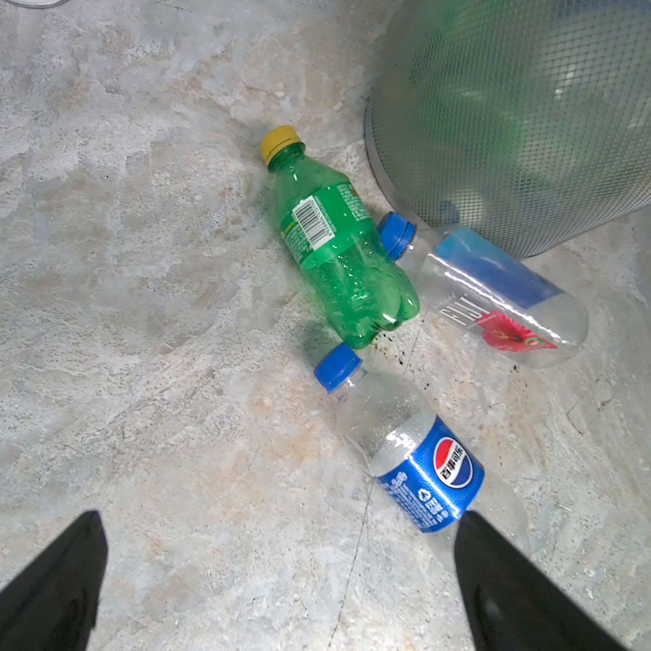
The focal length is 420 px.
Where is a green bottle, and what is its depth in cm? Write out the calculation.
Position in the image: (361, 285)
Edges: (268, 134), (386, 330)
Span in pixels = √((386 - 268)² + (330 - 134)²) = 229 px
Actual span ≈ 15.7 cm
Depth = focal length · actual span / span in pixels = 420 · 15.7 / 229 = 28.8 cm
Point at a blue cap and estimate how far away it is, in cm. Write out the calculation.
Position in the image: (340, 363)
Edges: (320, 382), (353, 351)
Span in pixels = √((353 - 320)² + (382 - 351)²) = 45 px
Actual span ≈ 2.9 cm
Depth = focal length · actual span / span in pixels = 420 · 2.9 / 45 = 27.1 cm
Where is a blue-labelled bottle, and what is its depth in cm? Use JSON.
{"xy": [473, 285], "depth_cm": 29.4}
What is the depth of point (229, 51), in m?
0.37
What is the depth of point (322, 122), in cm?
37.3
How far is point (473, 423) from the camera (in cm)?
32.0
